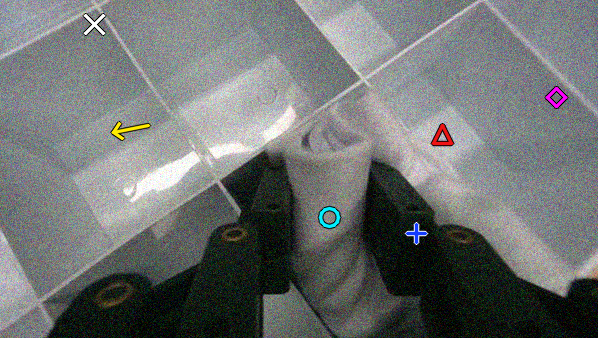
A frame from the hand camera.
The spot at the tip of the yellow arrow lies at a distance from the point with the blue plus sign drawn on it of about twenty-one centimetres.
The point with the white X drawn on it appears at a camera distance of sixteen centimetres.
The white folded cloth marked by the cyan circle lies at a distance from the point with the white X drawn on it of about sixteen centimetres.
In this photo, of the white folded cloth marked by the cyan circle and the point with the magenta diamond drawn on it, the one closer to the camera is the white folded cloth marked by the cyan circle.
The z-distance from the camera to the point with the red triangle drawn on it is twenty-four centimetres.
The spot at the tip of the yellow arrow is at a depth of twenty-one centimetres.
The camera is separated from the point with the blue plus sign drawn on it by seven centimetres.
